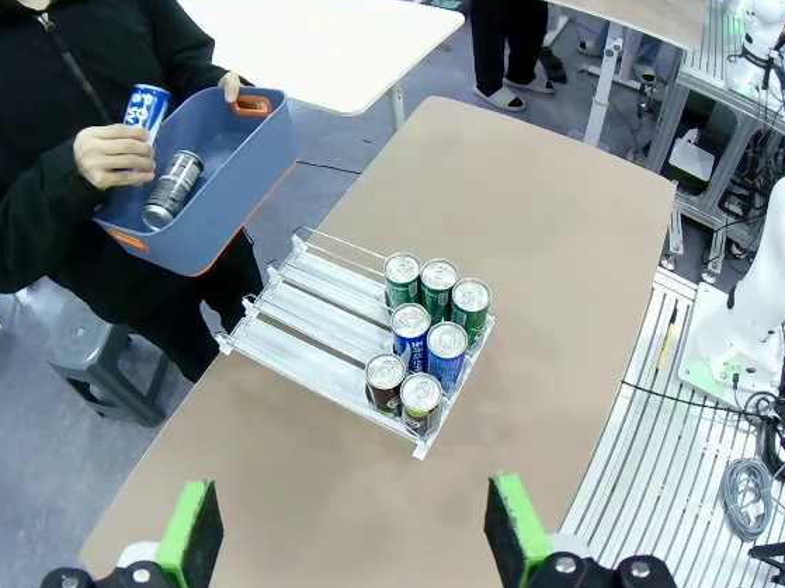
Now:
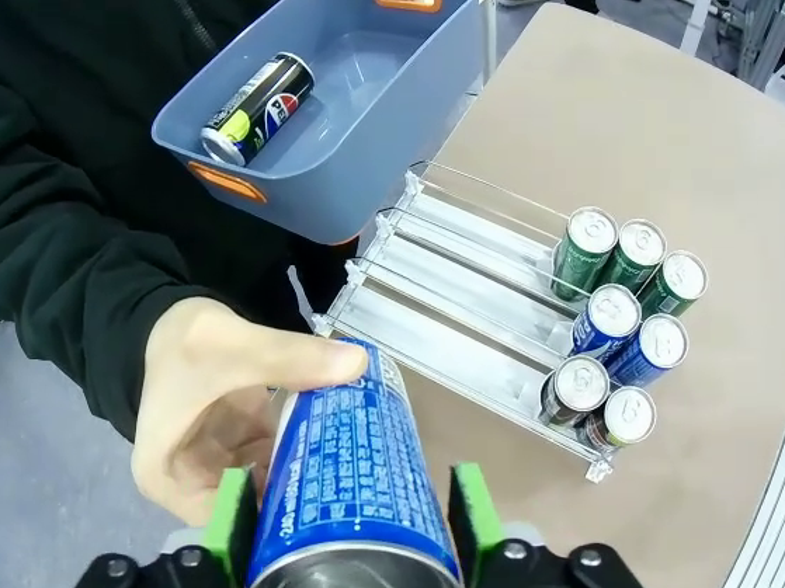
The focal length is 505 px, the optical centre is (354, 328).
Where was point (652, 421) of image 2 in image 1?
[439, 397]
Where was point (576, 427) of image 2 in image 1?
[399, 412]
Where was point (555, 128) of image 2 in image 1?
[413, 200]
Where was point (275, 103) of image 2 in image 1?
[187, 185]
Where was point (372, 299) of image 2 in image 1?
[262, 327]
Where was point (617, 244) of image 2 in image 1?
[418, 277]
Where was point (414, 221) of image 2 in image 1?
[297, 271]
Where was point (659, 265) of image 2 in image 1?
[450, 290]
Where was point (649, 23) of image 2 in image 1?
[572, 100]
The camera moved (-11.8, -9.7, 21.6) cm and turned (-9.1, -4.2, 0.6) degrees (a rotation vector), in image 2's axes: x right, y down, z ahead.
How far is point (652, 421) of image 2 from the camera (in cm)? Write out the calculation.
In image 1: (439, 397)
Lens distortion: too large to triangulate
Estimated depth ≈ 39.7 cm
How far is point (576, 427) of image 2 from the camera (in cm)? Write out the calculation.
In image 1: (399, 412)
Lens distortion: too large to triangulate
Estimated depth ≈ 49.5 cm
